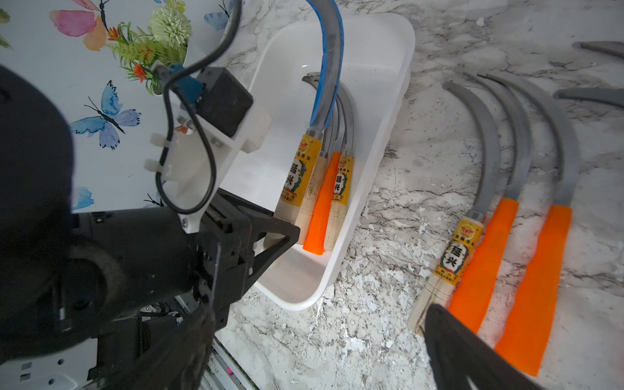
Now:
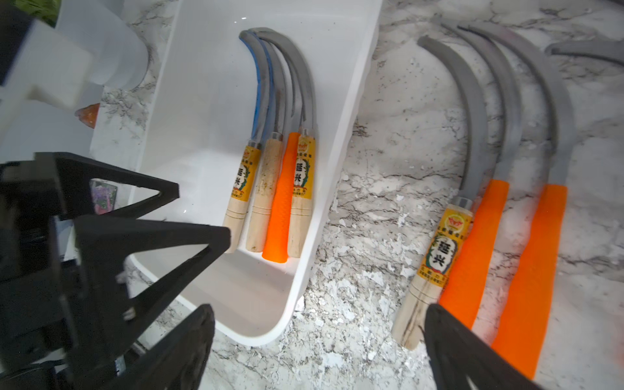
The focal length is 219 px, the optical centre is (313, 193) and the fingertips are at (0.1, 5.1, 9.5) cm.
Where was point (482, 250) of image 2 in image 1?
[492, 257]
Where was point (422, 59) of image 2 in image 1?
[446, 99]
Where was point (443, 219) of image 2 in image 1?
[457, 228]
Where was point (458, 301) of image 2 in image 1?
[468, 301]
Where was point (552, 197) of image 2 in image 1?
[557, 216]
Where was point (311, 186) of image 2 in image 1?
[347, 195]
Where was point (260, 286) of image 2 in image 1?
[298, 273]
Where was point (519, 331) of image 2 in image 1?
[523, 333]
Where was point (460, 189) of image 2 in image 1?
[474, 205]
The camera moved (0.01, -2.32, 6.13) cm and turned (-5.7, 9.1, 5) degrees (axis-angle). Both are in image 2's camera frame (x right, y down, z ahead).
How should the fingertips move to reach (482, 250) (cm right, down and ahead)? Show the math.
Match in image 1: (492, 257)
Lens distortion: small
Corrected for the turn = (492, 257) rotated by (5.7, -9.1, -5) degrees = (441, 216)
Parallax in x = 441 − 482 = -41 px
Pixels from centre = 441 − 313 = 128 px
Depth = (focal length × move right − pixels from centre × move ahead) ÷ parallax = (219 × 0.01 − 128 × 6.13) ÷ (-41) = (2.19 − 784.64) ÷ (-41) = -782.45 ÷ (-41) = 19.1 cm
Right of the camera ≈ 14.8 cm
Down from the camera ≈ 4.6 cm
Offset = (right, down, depth) − fingertips = (14.8, 4.6, 19.1) − (0.1, 5.1, 9.5) = (14.7, -0.5, 9.6) cm
Between the fingers? no
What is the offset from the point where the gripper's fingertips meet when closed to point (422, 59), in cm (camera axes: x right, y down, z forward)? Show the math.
Match in image 1: (446, 99)
Lens distortion: small, but non-square pixels can throw off triangulation
Depth by eye ≈ 22.4 cm
Right of the camera ≈ 11.1 cm
Down from the camera ≈ -12.8 cm
Offset = (right, down, depth) − fingertips = (11.1, -12.8, 22.4) − (0.1, 5.1, 9.5) = (11.0, -17.9, 12.9) cm
Between the fingers? no
